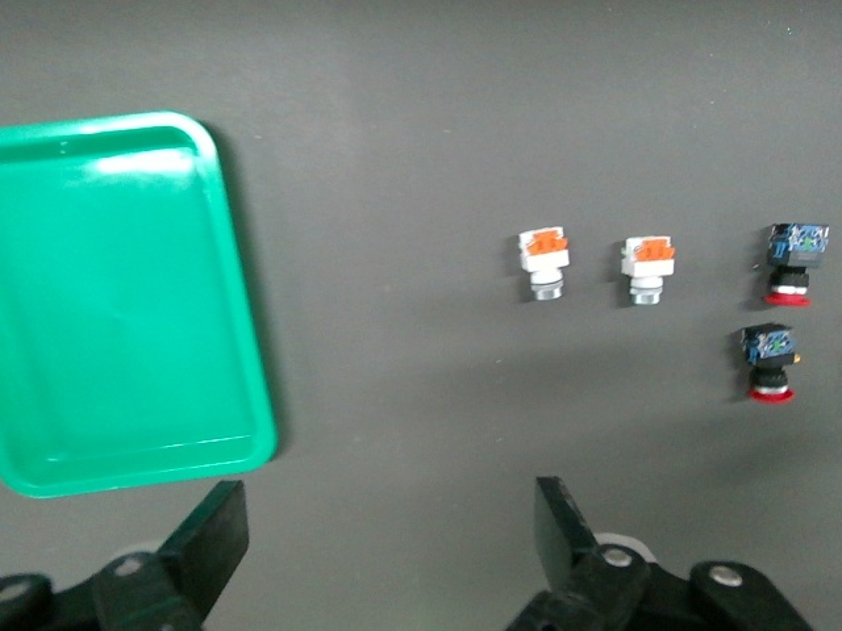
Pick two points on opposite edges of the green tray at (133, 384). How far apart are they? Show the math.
Actual size: about 33.4 cm
Edge pixels: (96, 118), (141, 483)
Size in pixels = sqrt((141 - 96)^2 + (483 - 118)^2) = 368 px
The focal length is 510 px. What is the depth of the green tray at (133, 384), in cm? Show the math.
Depth = focal length * actual size / size in pixels = 510 * 33.4 / 368 = 46.3 cm
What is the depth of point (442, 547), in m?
0.565
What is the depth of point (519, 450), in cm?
53.9
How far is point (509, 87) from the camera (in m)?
0.449
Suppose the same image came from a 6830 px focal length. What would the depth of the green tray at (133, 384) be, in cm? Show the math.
Depth = focal length * actual size / size in pixels = 6830 * 33.4 / 368 = 619.9 cm
